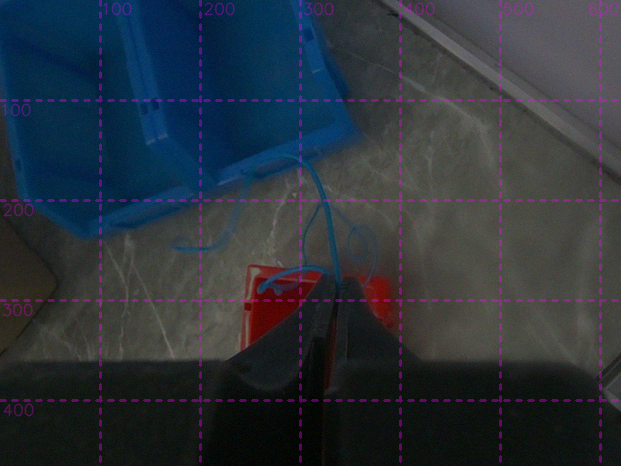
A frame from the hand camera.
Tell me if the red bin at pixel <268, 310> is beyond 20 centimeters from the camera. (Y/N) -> Y
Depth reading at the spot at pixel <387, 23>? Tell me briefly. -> Depth: 43.2 centimeters.
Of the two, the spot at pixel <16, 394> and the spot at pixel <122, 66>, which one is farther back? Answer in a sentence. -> The spot at pixel <122, 66> is further.
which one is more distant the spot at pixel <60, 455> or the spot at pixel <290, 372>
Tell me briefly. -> Farther: the spot at pixel <290, 372>
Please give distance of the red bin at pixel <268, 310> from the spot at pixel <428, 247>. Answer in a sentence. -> The distance is about 15.7 centimeters.
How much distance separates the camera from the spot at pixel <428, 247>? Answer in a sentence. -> The camera is 40.6 centimeters from the spot at pixel <428, 247>.
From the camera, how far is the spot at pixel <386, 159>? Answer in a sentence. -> Its depth is about 42.4 centimeters.
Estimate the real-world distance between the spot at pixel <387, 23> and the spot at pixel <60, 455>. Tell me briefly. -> Roughly 46.9 centimeters.
